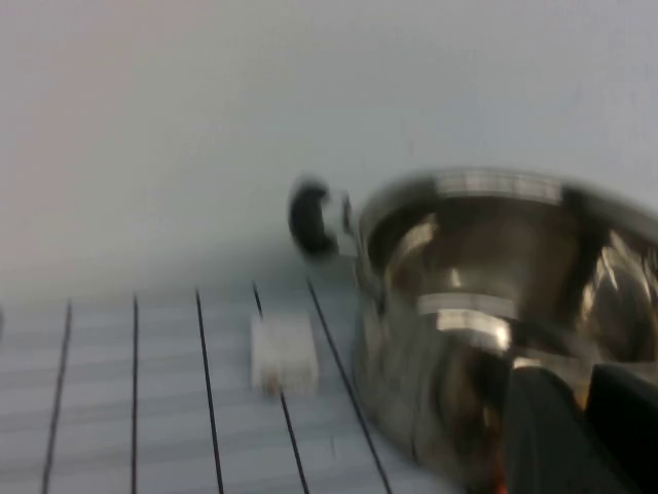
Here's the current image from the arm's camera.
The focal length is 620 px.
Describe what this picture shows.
A blurry close view of a shiny metal pot with a dark handle beside a small white block on a pale surface with dark lines, with a plain pale wall behind.
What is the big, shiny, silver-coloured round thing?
A metal pot
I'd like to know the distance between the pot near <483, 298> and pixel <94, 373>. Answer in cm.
30.9
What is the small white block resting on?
It is resting on a pale surface with dark lines running across it.
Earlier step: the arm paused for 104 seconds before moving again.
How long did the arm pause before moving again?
104 seconds
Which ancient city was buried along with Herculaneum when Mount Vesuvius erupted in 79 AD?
Pompeii was buried in that eruption.
